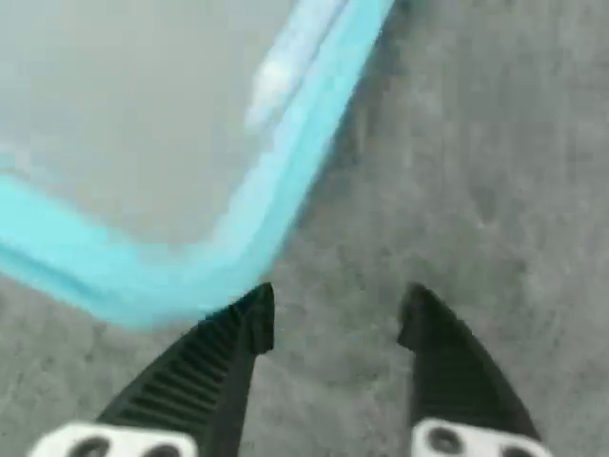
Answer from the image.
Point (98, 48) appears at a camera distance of 6.7 inches.
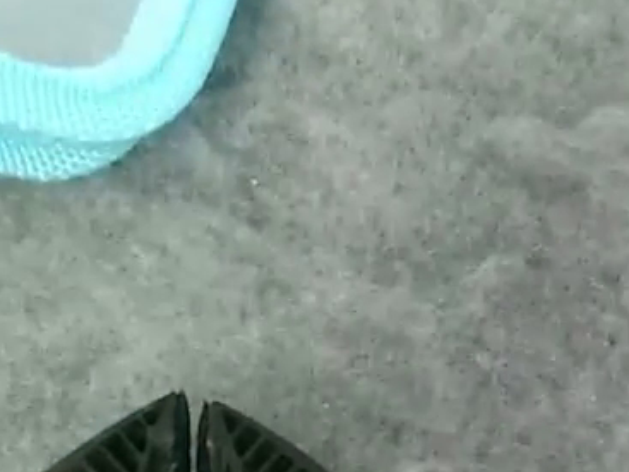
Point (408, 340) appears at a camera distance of 5.7 inches.
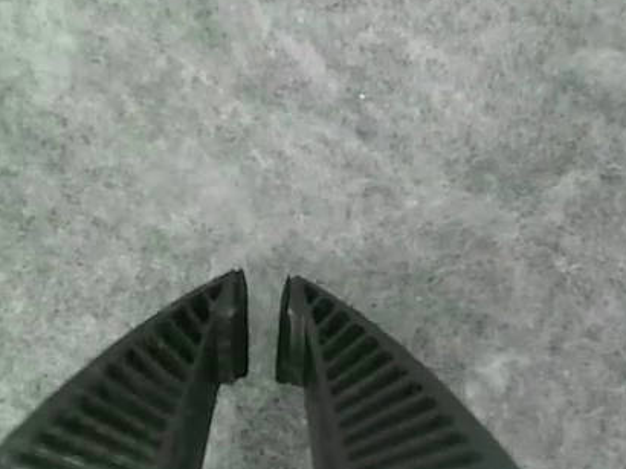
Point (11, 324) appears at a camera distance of 5.2 inches.
